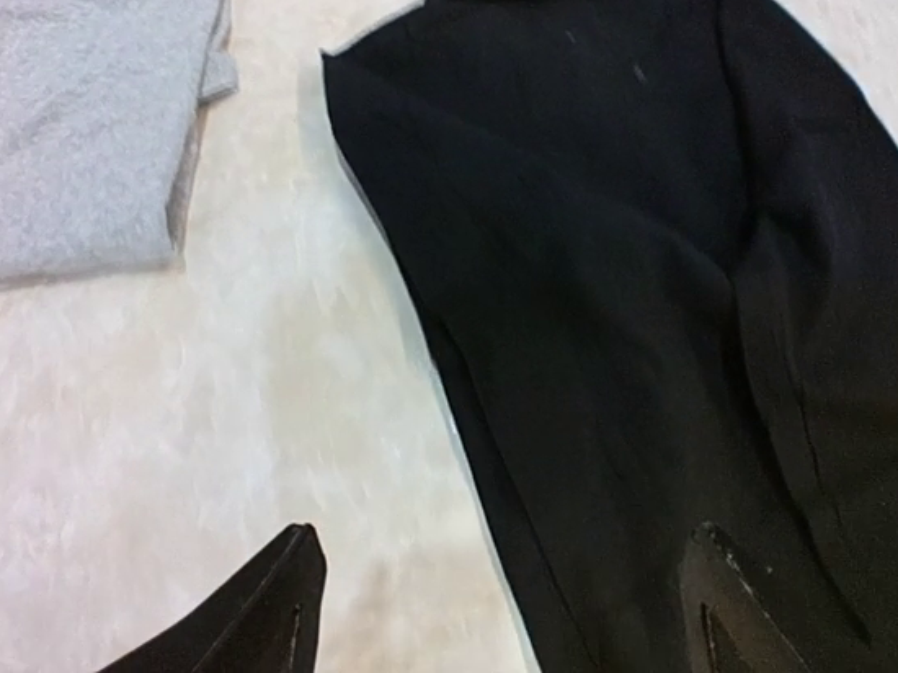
Prompt: How far forward until the jaws are level with the black cloth seen at [688, 293]?
[1] 30.2 cm
[2] 14.6 cm
Response: [2] 14.6 cm

Prompt: need to line the fingers up with the black cloth seen at [688, 293], which way, left or right?
[1] left
[2] right
Response: [2] right

